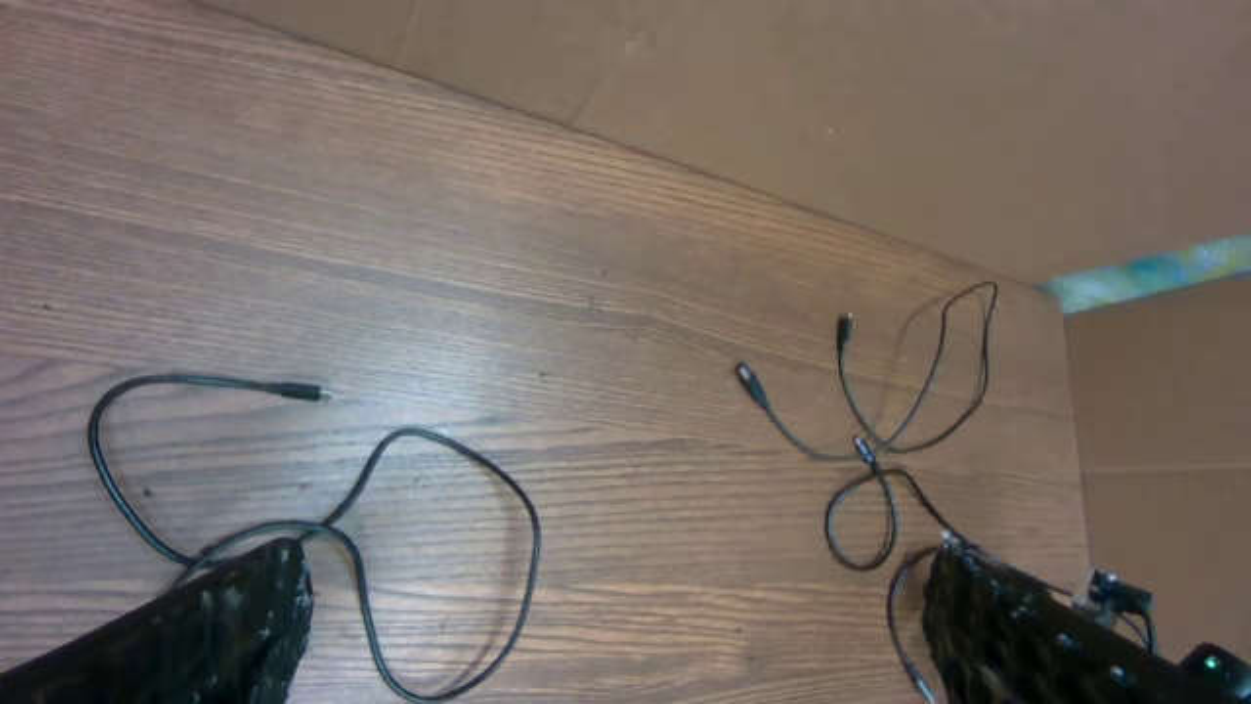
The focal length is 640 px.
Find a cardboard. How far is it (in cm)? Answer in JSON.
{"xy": [1158, 349], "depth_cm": 77.5}
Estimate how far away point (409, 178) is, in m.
0.480
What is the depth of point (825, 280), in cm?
66.8
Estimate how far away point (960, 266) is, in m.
0.784
